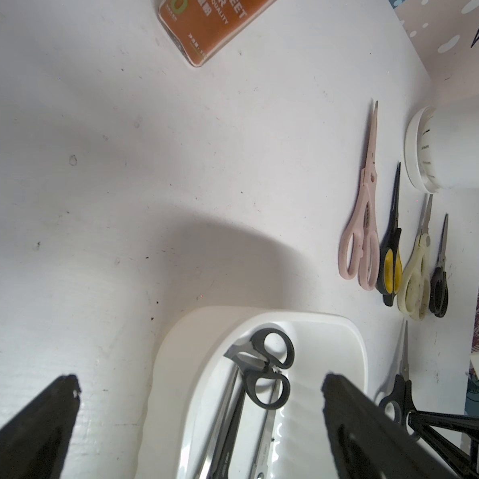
Q: Where do I need to move, side to side and up and down, to be pointing at the orange spice bottle (mm)? Leave out the unit. Count right and up as positive.
A: (1, 120)
Q: How far ahead of your fingertips is the orange spice bottle, counting only the way the gripper faces (mm)? Leave out the unit.
A: 133
